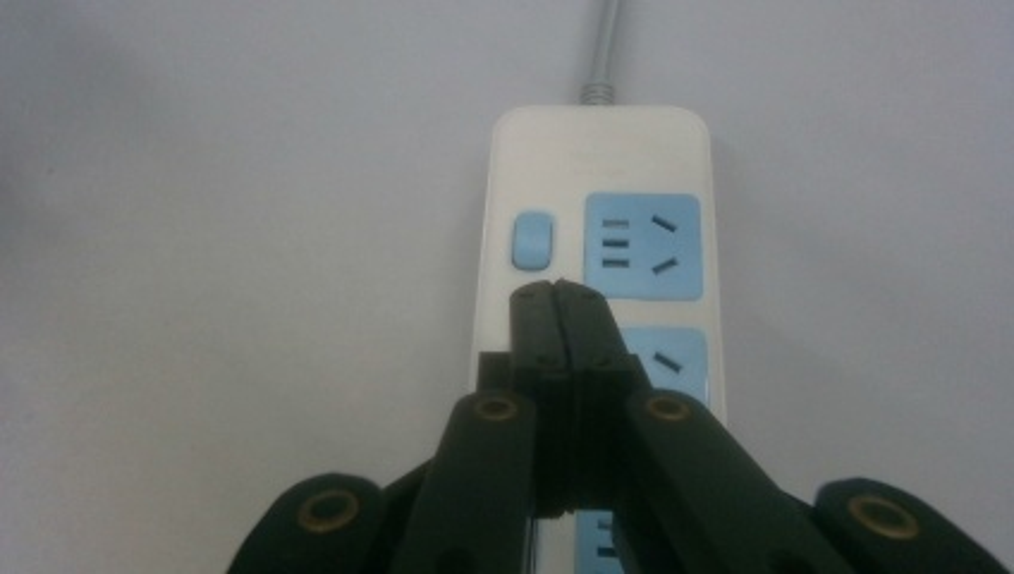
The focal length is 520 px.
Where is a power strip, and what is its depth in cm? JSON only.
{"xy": [599, 154], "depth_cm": 16.6}
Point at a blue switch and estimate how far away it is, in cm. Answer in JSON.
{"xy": [534, 240], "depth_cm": 15.8}
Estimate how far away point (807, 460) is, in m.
0.160
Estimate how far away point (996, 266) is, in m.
0.173
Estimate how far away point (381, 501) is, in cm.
5.9
